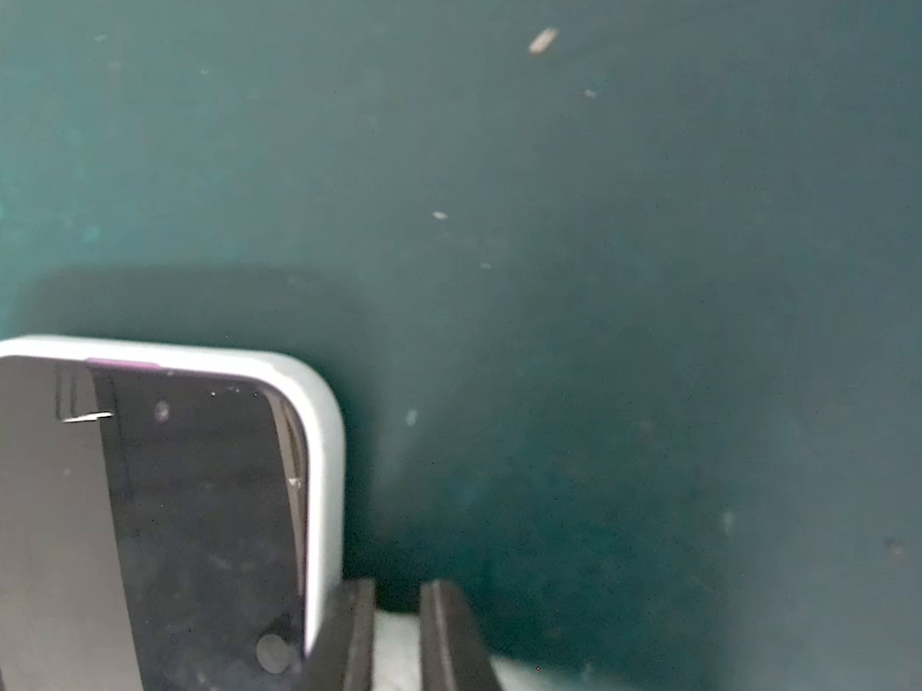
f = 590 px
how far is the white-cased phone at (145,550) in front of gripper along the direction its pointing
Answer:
1.1 centimeters.
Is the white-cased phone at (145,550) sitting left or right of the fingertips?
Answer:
Left.
